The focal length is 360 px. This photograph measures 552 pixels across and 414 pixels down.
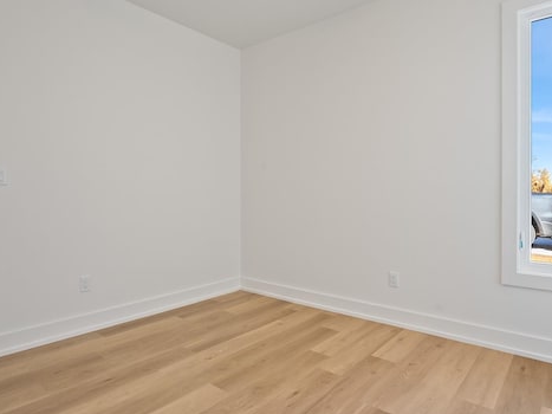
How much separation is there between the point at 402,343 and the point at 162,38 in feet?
11.0

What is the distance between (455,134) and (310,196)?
4.60 ft

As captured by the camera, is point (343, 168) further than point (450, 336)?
Yes

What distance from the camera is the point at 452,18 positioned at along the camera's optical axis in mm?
2843

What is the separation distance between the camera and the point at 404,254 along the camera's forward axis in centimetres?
310

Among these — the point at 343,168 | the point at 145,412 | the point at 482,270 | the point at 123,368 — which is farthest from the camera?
the point at 343,168

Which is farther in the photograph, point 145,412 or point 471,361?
point 471,361

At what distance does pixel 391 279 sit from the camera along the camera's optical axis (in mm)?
3164

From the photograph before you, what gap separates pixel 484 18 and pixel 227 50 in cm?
251

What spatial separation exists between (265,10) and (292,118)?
1.04 m

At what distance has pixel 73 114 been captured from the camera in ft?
9.18

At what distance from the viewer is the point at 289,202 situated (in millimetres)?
3858

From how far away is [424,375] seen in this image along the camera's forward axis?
230 cm

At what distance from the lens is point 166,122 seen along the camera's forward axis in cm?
346

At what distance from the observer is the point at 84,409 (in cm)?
184

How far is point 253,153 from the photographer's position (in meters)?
4.16

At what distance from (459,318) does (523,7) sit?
2.24m

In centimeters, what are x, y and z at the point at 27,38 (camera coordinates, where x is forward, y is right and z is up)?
(253, -179, 121)

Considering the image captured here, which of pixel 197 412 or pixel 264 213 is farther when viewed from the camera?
pixel 264 213

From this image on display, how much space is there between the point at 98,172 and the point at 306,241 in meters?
2.05

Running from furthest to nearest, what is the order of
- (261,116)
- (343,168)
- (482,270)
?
(261,116)
(343,168)
(482,270)

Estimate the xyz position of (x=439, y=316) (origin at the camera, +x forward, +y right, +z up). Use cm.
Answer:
(294, 128, -86)

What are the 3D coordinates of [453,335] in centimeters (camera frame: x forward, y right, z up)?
(286, 134, -98)
